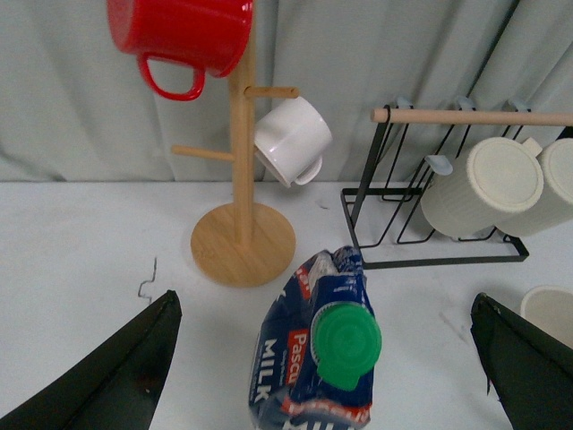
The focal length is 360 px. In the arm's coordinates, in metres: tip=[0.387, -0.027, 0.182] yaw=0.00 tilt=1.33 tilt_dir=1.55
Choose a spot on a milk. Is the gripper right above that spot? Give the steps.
Milk: at (309, 359)
Going straight down, the gripper lands at: (285, 406)
Error right in the image ≈ 0.008 m
Error up in the image ≈ 0.013 m
Image right, in the arm's axes = (cos(yaw), sin(yaw)) = (cos(0.00), sin(0.00)) = (1.000, 0.000)
Image up, in the arm's axes = (-sin(yaw), cos(yaw)) = (0.000, 1.000)
Move = error right · image right + error up · image up = 0.008 · (1.000, 0.000) + 0.013 · (0.000, 1.000) = (0.008, 0.013) m
Goal = tip + move = (0.387, -0.027) + (0.008, 0.013) = (0.395, -0.014) m
Length of the move = √(0.008² + 0.013²) = 0.015 m
Lined up (within 0.02 m)? 0.015 < 0.02, so yes
